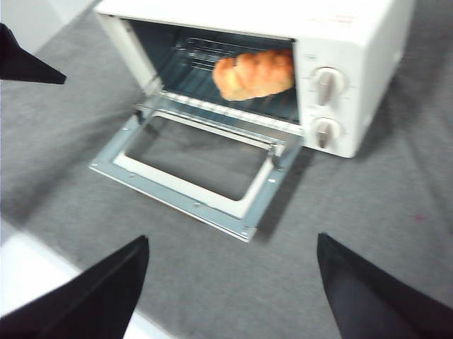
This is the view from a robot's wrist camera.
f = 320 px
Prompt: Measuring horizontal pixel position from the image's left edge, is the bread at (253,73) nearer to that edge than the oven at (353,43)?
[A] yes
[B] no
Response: [A] yes

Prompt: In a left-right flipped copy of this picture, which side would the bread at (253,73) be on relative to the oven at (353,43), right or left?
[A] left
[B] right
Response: [B] right

